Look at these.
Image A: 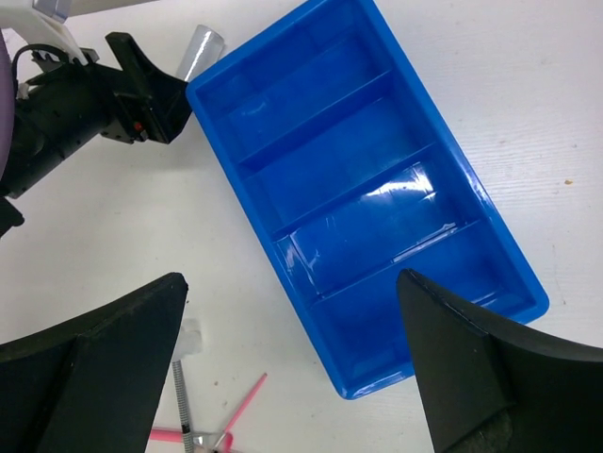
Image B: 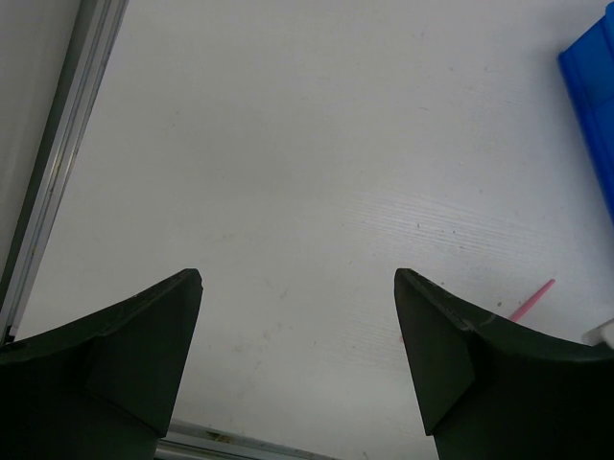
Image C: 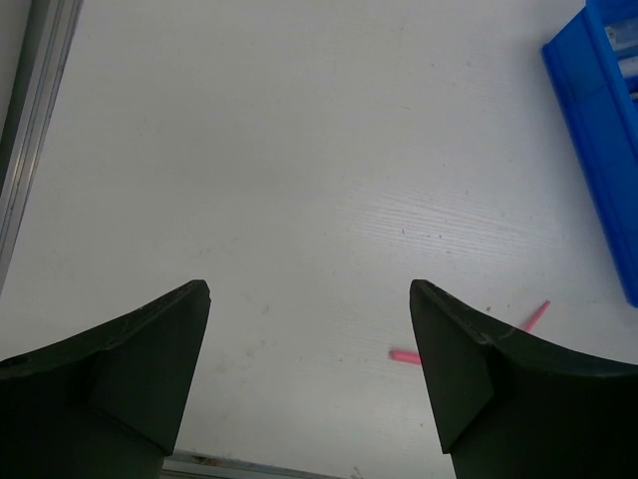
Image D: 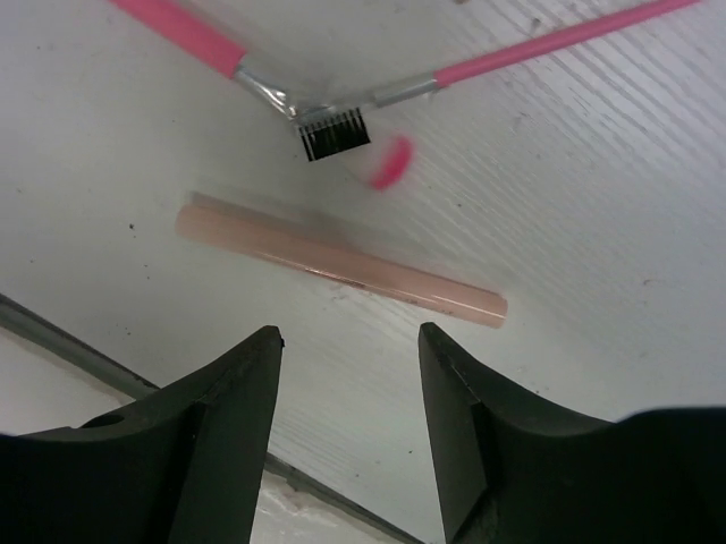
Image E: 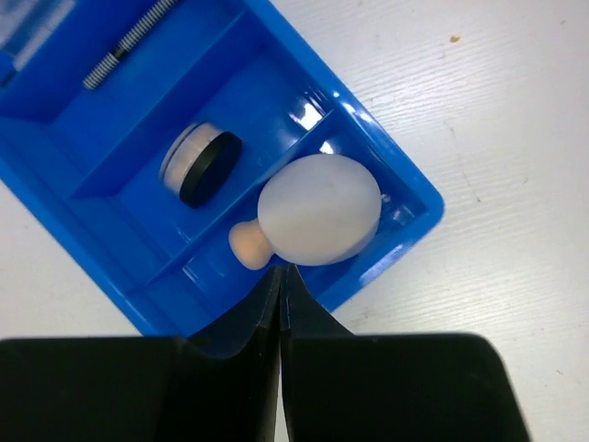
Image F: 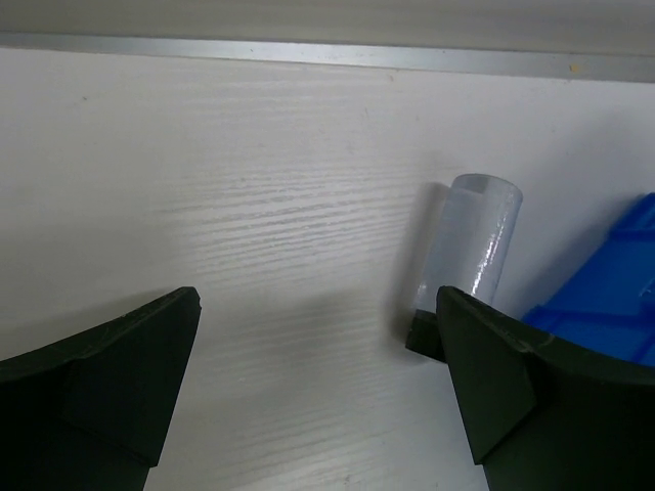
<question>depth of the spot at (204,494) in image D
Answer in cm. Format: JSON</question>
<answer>{"estimate_cm": 7.9}</answer>
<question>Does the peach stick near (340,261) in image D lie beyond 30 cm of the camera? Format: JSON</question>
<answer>{"estimate": false}</answer>
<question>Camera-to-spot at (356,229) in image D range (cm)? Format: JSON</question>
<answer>{"estimate_cm": 17.0}</answer>
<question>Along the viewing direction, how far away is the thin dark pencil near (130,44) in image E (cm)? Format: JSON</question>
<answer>{"estimate_cm": 28.3}</answer>
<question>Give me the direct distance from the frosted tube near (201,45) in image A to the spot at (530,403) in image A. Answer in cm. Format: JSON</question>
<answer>{"estimate_cm": 45.9}</answer>
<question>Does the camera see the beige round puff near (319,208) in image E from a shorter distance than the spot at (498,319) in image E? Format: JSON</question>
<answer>{"estimate": true}</answer>
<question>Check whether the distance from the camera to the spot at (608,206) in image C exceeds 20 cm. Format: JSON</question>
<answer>{"estimate": true}</answer>
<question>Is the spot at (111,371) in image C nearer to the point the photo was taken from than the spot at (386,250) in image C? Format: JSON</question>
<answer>{"estimate": true}</answer>
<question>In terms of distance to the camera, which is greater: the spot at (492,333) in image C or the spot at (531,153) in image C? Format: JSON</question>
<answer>{"estimate": "spot at (531,153) in image C"}</answer>
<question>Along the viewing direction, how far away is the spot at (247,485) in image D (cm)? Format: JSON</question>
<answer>{"estimate_cm": 10.6}</answer>
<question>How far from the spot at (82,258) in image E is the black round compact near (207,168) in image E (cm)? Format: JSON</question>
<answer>{"estimate_cm": 9.9}</answer>
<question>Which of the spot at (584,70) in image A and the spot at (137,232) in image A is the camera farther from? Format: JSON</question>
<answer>{"estimate": "spot at (137,232) in image A"}</answer>
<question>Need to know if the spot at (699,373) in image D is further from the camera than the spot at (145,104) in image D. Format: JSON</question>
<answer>{"estimate": true}</answer>
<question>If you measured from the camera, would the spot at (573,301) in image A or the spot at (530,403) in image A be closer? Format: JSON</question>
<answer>{"estimate": "spot at (530,403) in image A"}</answer>
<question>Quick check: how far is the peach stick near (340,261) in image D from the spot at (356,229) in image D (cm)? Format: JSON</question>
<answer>{"estimate_cm": 1.4}</answer>
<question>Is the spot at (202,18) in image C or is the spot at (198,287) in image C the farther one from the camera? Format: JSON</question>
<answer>{"estimate": "spot at (202,18) in image C"}</answer>
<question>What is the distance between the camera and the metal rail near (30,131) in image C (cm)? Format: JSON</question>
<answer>{"estimate_cm": 43.3}</answer>
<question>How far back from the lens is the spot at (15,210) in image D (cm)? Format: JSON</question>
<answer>{"estimate_cm": 18.0}</answer>
